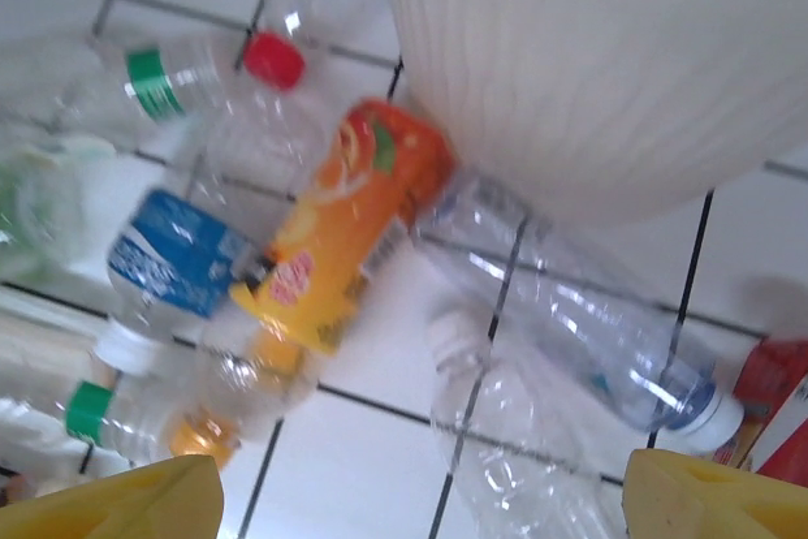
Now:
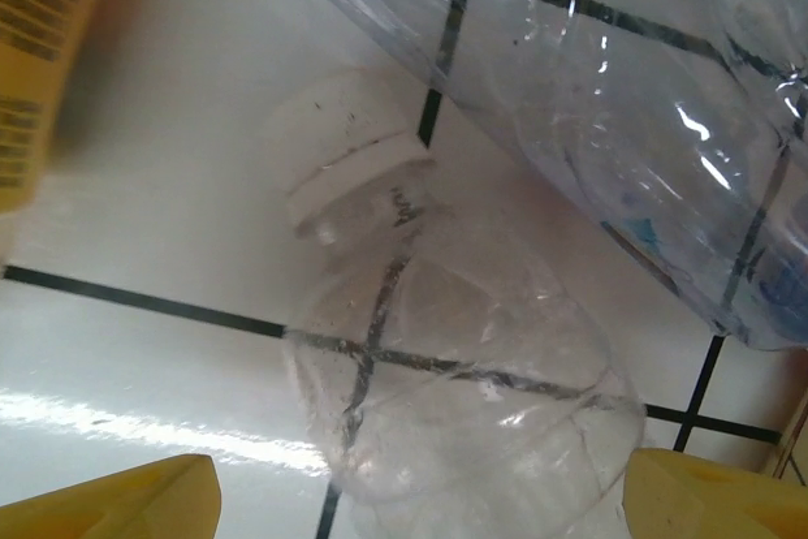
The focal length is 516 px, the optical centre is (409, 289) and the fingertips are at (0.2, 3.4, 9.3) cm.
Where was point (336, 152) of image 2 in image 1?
[452, 337]
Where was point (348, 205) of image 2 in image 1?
[456, 357]
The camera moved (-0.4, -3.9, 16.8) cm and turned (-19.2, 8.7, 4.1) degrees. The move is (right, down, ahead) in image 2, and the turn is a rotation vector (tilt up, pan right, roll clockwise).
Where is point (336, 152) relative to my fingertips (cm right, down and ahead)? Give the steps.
In image 1: (452, 337)
Lens distortion: small
Without the rotation = (452, 337) rotated by (19.2, -8.7, -4.1) degrees = (370, 161)
Parallax in x = 370 − 336 = 34 px
Pixels from centre = 370 − 409 = -39 px
Depth = (focal length × move right − pixels from centre × move ahead) / parallax = (516 × (-0.4) − (-39) × 16.8) / 34 = (-206.4 − (-655.2)) / 34 = 448.8 / 34 = 13.2 cm
Right of the camera = (x − centre x) × depth / focal length = (336 − 409) × 13.2 / 516 = -1.9 cm
Down from the camera = (y − centre y) × depth / focal length = (152 − 289) × 13.2 / 516 = -3.5 cm
Offset = (right, down, depth) − fingertips = (-1.9, -3.5, 13.2) − (0.2, 3.4, 9.3) = (-2.1, -6.9, 3.9) cm
Is that point where the fingertips would close? no
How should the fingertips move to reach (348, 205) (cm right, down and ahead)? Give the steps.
In image 1: (456, 357)
Lens distortion: small
Without the rotation = (456, 357) rotated by (19.2, -8.7, -4.1) degrees = (375, 181)
Parallax in x = 375 − 348 = 27 px
Pixels from centre = 375 − 409 = -34 px
Depth = (focal length × move right − pixels from centre × move ahead) / parallax = (516 × (-0.4) − (-34) × 16.8) / 27 = (-206.4 − (-571.2)) / 27 = 364.8 / 27 = 13.5 cm
Right of the camera = (x − centre x) × depth / focal length = (348 − 409) × 13.5 / 516 = -1.6 cm
Down from the camera = (y − centre y) × depth / focal length = (205 − 289) × 13.5 / 516 = -2.2 cm
Offset = (right, down, depth) − fingertips = (-1.6, -2.2, 13.5) − (0.2, 3.4, 9.3) = (-1.8, -5.6, 4.2) cm
Is that point where the fingertips would close? no
